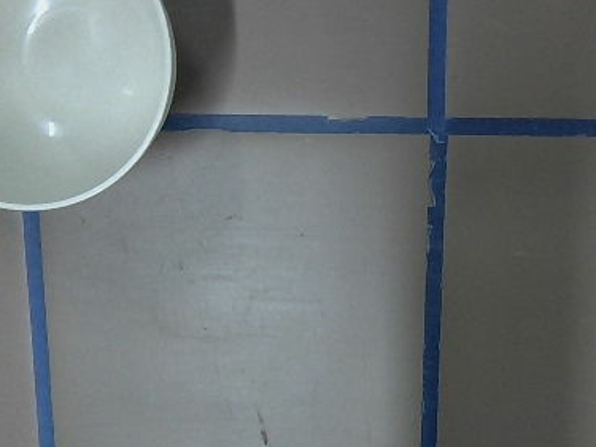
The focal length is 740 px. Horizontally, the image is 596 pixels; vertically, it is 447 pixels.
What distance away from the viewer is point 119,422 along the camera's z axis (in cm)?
47.0

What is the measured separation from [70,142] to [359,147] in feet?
0.534

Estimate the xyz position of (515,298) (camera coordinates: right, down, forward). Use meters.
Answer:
(0.129, 0.044, 0.427)

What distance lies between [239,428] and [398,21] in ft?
0.861

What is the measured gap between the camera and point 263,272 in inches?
17.42

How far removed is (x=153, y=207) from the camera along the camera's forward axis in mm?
444

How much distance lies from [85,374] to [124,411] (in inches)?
1.31

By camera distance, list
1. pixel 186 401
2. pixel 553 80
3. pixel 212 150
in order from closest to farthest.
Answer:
pixel 553 80
pixel 212 150
pixel 186 401

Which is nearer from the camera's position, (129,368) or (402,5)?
(402,5)

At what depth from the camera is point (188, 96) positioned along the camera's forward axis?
16.96 inches

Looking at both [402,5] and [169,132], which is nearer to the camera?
[402,5]

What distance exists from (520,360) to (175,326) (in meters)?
0.210

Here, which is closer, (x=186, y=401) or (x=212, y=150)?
(x=212, y=150)

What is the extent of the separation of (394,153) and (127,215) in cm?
16.2

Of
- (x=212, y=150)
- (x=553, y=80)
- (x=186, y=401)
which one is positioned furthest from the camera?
(x=186, y=401)

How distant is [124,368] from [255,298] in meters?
0.094

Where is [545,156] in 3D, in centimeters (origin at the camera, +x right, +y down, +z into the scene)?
(14.1, -3.8, 41.1)

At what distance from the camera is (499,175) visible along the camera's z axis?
1.365 feet

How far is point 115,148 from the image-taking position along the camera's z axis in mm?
411

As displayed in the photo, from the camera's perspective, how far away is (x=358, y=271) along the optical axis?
43.6cm

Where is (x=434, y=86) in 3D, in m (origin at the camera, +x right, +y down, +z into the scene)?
(0.077, -0.077, 0.412)

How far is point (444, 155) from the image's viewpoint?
1.370 feet

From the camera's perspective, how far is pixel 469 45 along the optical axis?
406 mm
